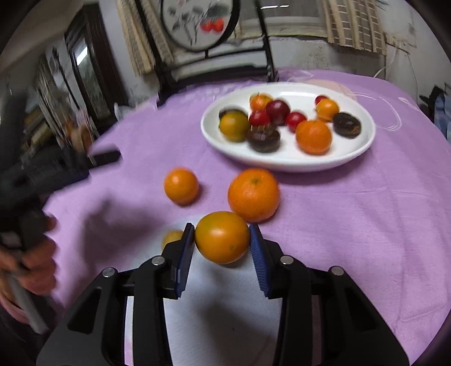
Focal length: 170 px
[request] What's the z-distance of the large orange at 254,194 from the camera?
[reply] 13.1 cm
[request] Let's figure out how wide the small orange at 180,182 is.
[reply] 3.7 cm
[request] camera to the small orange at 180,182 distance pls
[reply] 16.3 cm
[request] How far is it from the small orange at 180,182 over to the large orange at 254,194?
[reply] 7.3 cm
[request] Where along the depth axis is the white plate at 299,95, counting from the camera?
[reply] 27.6 cm
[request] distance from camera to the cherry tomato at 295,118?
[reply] 19.9 cm
